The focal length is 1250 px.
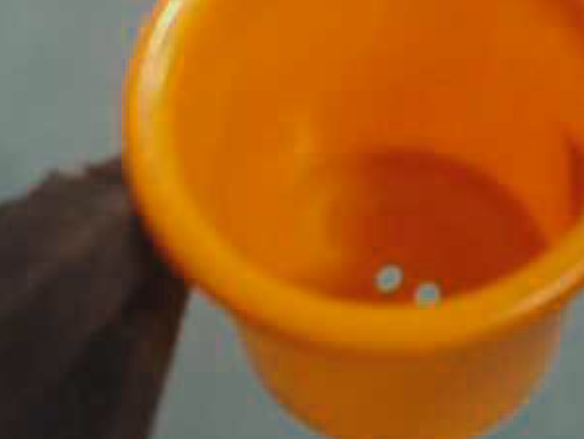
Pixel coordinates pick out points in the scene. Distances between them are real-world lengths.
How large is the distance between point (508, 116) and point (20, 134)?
162 mm

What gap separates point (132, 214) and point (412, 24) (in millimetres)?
45

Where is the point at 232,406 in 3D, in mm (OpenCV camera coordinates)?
(-11, 36, 243)

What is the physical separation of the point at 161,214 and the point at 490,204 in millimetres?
57

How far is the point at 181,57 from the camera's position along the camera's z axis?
12.7cm

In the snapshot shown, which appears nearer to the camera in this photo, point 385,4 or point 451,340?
point 451,340

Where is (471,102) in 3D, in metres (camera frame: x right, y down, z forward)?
(0.022, -0.014, 0.153)

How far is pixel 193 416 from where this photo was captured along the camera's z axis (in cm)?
24.3

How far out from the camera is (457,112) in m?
0.155

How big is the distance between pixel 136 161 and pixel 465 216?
0.183ft

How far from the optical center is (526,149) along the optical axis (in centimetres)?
15.2

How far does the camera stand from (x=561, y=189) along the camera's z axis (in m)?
0.148

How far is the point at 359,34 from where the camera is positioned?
0.487 feet

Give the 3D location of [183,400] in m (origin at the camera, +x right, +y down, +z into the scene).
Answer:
(-0.021, 0.035, 0.245)

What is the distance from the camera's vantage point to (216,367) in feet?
0.814

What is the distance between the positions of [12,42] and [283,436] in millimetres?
124

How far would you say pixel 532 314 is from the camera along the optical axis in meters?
0.110

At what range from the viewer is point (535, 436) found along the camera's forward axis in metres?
0.234
